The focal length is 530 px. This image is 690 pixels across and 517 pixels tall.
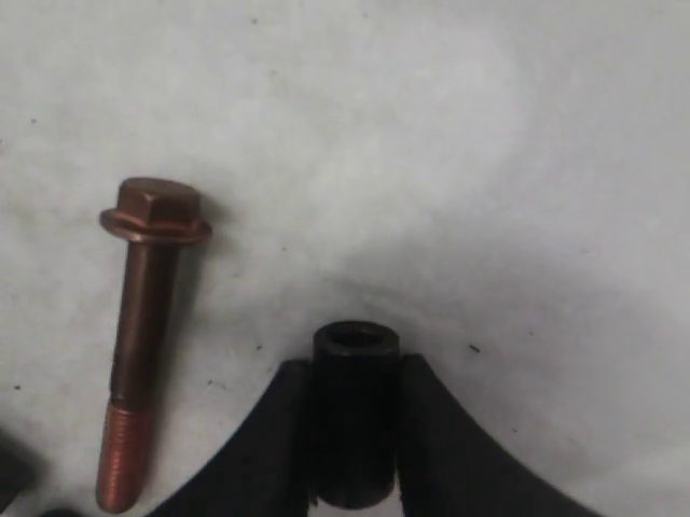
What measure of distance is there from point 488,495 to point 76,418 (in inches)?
3.96

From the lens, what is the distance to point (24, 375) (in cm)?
12.2

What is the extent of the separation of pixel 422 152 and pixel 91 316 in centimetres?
8.2

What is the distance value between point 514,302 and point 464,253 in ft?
0.06

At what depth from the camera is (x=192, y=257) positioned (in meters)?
0.12

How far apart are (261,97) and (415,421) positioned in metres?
0.07

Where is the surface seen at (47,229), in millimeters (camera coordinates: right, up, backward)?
(-65, 2, -116)

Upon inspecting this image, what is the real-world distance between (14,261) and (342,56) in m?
0.08

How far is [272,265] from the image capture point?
0.12 meters

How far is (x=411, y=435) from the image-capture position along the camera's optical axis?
8.9cm

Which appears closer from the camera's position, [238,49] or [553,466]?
[238,49]

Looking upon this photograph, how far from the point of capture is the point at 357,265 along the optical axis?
12.0 centimetres

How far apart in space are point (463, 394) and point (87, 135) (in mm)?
102

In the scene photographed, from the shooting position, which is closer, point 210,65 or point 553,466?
point 210,65

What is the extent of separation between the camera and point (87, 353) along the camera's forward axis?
12.2cm

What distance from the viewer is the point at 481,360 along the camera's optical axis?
12.6 centimetres

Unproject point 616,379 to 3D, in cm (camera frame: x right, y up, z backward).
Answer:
(6.4, -3.4, -12.8)

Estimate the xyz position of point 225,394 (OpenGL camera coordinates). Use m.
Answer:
(-0.029, -0.037, -0.125)

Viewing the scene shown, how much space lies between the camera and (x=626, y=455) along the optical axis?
13.2 cm

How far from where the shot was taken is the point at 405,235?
119mm
